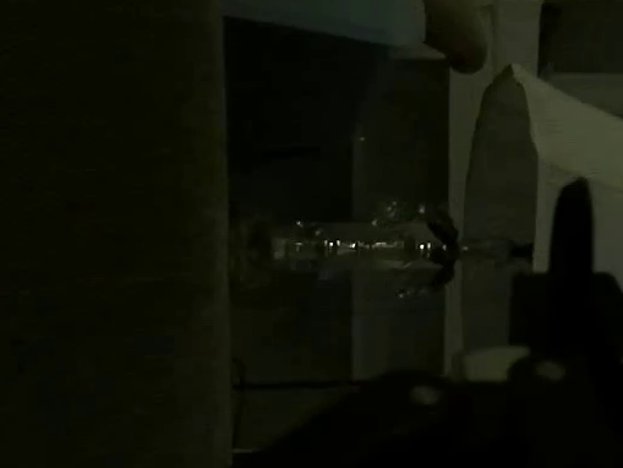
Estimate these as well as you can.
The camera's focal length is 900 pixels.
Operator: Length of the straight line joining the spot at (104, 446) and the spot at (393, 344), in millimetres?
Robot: It's about 1462 mm.
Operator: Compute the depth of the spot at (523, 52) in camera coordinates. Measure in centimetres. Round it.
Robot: Somewhere near 191 cm.
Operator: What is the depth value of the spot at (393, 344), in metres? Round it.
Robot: Around 1.82 m.
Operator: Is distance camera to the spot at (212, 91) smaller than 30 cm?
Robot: no
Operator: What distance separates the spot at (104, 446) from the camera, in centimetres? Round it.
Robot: The camera is 39 cm from the spot at (104, 446).
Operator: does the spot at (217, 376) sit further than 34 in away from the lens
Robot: no
